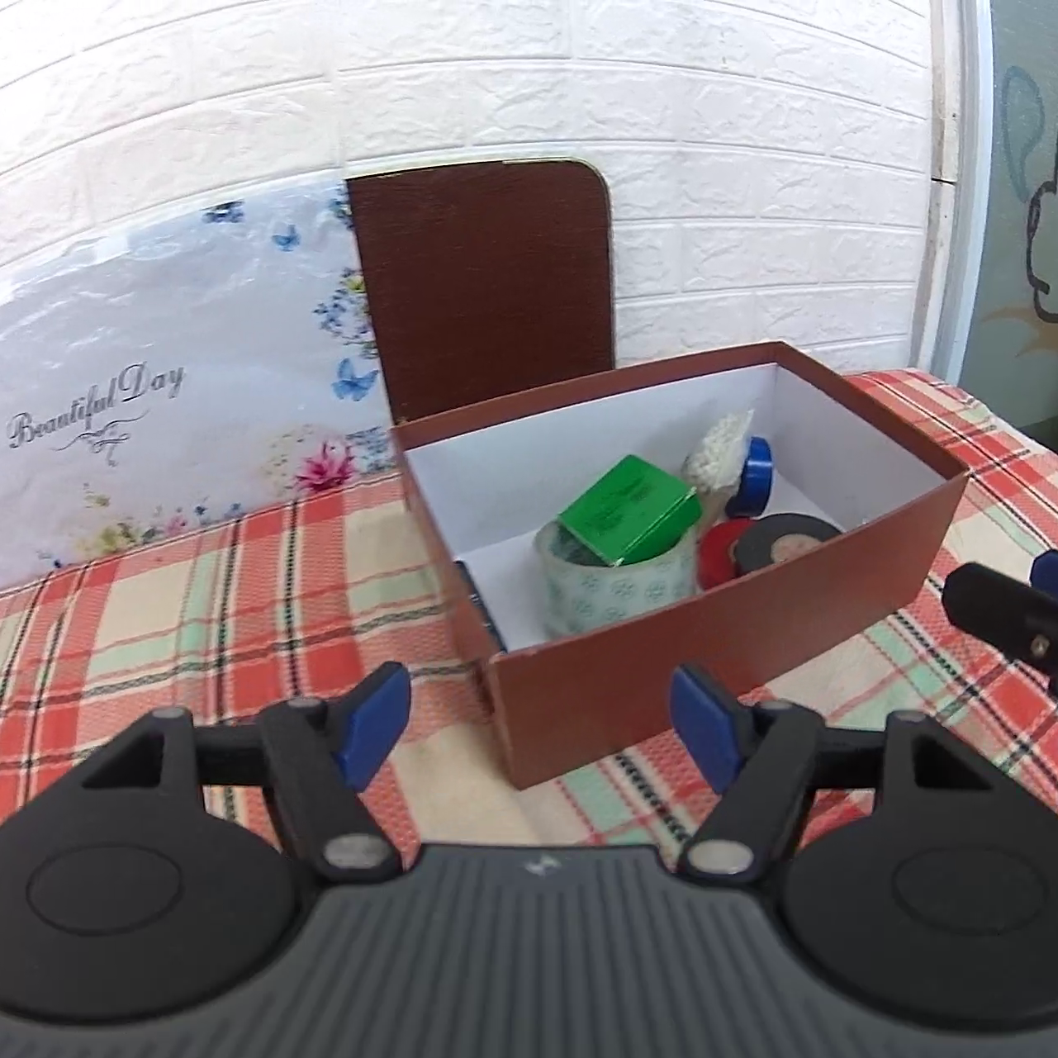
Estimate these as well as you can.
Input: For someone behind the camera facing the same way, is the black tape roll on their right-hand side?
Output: yes
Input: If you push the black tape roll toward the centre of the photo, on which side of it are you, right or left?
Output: right
